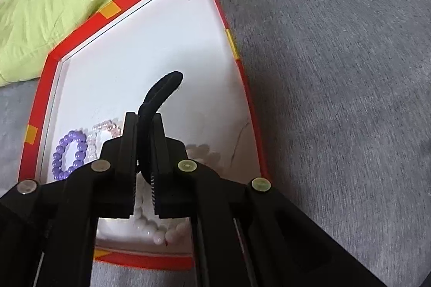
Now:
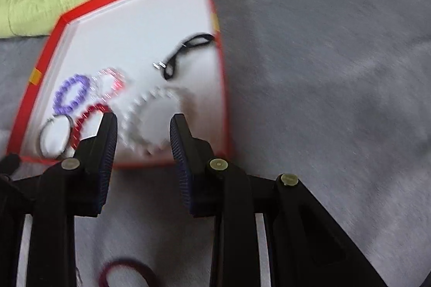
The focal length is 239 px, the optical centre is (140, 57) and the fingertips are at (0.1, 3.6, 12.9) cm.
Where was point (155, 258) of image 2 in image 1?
out of view
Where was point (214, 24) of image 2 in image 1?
[229, 38]
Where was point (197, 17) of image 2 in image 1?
[203, 28]
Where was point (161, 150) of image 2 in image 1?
[181, 236]
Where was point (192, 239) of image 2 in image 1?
out of view
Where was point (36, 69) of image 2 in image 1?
[30, 125]
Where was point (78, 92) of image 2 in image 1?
[75, 155]
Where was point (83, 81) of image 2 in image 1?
[80, 139]
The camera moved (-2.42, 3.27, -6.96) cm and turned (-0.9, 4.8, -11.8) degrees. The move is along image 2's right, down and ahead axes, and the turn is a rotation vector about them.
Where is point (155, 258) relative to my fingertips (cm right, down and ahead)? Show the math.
In image 1: out of view, so can't triangulate
Estimated depth ≈ 13.4 cm
Right of the camera ≈ 1.2 cm
Down from the camera ≈ 15.5 cm
Offset = (right, down, depth) - fingertips = (1.2, 15.5, 13.4) - (0.1, 3.6, 12.9) = (1.1, 11.9, 0.5) cm
If I closed now, would that point be between the fingertips? no
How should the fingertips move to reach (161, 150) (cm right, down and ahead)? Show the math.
In image 1: (181, 236)
Lens distortion: too large to triangulate
Estimated depth ≈ 19.1 cm
Right of the camera ≈ 1.8 cm
Down from the camera ≈ 7.9 cm
Offset = (right, down, depth) - fingertips = (1.8, 7.9, 19.1) - (0.1, 3.6, 12.9) = (1.7, 4.3, 6.2) cm
If I closed now, would that point be between the fingertips? no
